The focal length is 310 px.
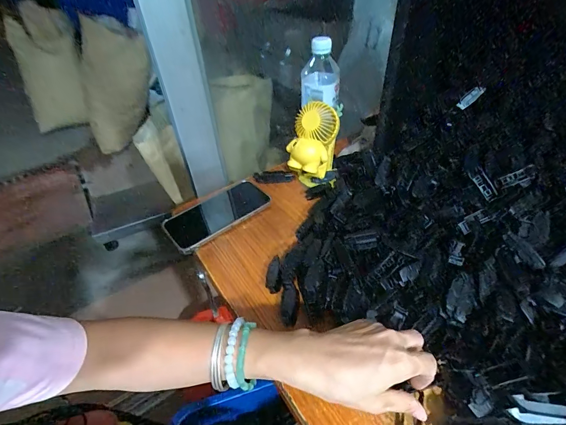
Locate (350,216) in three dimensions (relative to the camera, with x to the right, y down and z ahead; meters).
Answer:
(0.094, 0.006, 0.423)

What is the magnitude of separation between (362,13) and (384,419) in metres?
1.034

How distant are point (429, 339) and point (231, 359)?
7.97 inches

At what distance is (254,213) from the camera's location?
1.645 ft

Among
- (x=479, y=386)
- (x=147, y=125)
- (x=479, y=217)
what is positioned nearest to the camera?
(x=479, y=386)

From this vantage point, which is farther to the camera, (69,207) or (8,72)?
(8,72)

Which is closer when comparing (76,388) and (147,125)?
(76,388)

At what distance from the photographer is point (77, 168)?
5.532ft

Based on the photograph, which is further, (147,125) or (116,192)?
(116,192)

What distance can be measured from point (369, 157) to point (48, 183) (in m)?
1.809

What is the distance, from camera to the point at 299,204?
0.521m

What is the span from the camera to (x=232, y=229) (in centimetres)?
47.6

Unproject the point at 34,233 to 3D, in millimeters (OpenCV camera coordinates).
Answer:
(-1147, 96, 1415)

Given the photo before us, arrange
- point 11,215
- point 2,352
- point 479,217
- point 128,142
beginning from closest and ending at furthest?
1. point 2,352
2. point 479,217
3. point 11,215
4. point 128,142

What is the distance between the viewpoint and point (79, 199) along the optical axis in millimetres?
1599

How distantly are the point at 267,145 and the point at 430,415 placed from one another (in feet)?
2.604

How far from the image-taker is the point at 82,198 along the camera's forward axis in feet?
5.277

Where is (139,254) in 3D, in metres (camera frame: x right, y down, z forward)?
(-0.571, 0.167, 1.225)

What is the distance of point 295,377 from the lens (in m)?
0.255

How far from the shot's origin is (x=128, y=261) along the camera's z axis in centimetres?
121.6

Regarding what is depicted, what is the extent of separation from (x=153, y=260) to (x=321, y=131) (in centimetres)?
98.5

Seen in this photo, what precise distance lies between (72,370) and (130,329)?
0.167 ft

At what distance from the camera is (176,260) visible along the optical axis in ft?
3.940
